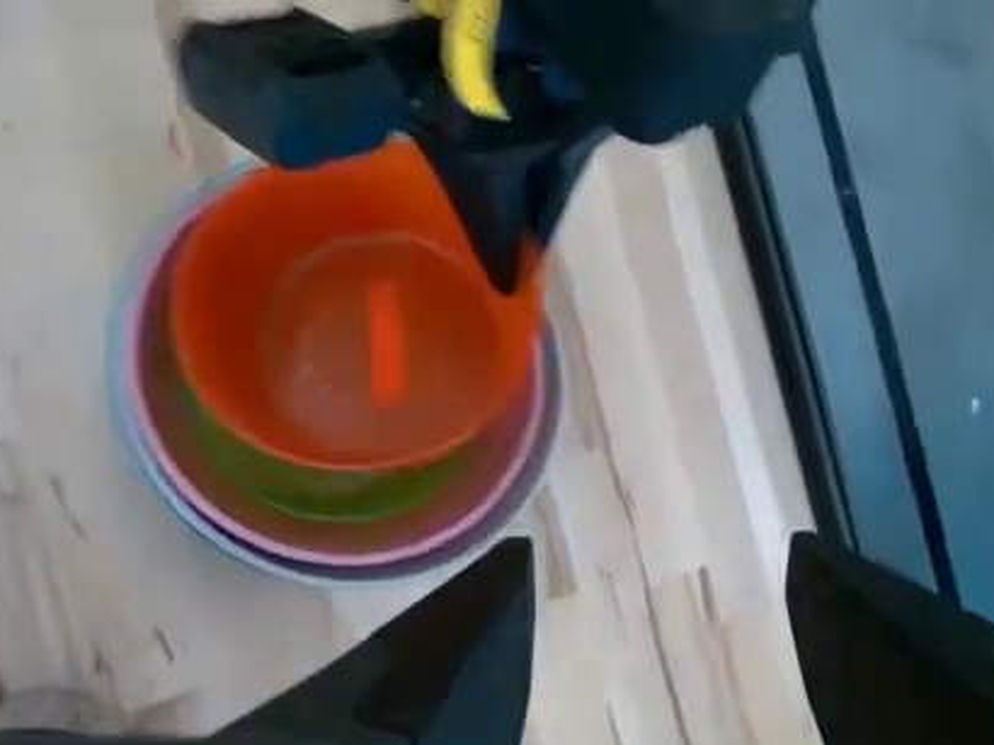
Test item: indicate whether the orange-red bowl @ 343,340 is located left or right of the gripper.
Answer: left
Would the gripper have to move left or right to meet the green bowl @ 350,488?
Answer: left
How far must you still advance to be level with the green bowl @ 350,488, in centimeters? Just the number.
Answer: 17.3
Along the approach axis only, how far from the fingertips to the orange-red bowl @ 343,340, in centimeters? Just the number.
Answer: 19.7
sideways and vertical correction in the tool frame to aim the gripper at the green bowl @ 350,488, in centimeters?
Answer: left: 10.6, down: 6.7
